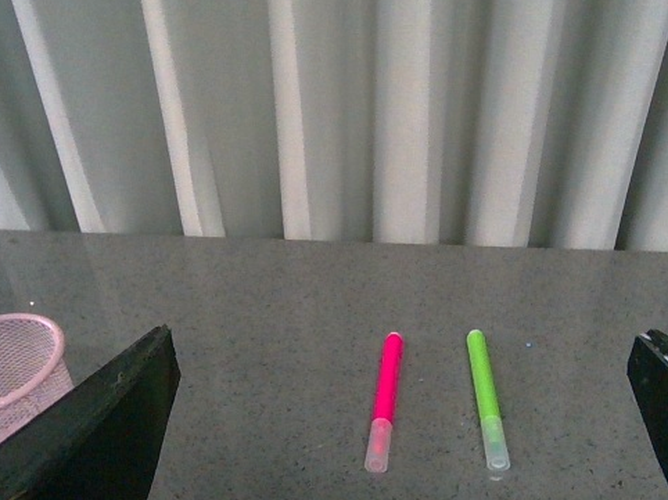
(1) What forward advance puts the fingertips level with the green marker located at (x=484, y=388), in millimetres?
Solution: Looks like 234 mm.
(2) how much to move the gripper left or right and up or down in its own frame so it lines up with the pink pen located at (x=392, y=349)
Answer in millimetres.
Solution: To line the gripper up with the pink pen located at (x=392, y=349) in its own frame, it should move 29 mm right and 261 mm down.
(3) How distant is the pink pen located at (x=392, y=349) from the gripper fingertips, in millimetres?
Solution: Estimated at 382 mm.
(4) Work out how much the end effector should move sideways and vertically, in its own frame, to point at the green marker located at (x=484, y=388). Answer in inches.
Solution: Move the gripper 3.9 in right and 10.3 in down.
